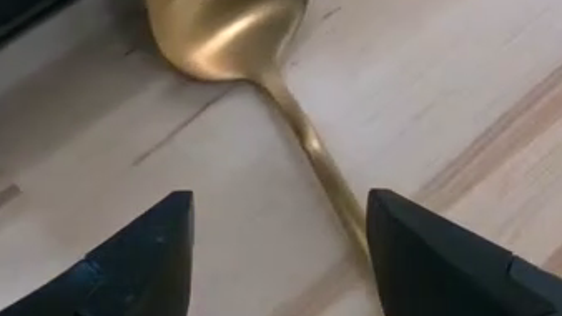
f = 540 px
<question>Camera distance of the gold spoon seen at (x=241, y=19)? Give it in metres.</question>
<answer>~0.111 metres</answer>
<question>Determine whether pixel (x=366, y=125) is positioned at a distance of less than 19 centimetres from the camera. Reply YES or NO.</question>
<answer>YES</answer>
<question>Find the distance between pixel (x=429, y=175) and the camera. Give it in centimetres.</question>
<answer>~14.1 centimetres</answer>
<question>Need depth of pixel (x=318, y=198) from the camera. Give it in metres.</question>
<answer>~0.133 metres</answer>
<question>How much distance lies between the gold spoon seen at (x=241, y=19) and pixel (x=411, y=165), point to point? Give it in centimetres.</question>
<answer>~5.9 centimetres</answer>
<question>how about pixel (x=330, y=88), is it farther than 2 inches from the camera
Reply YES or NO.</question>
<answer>YES</answer>
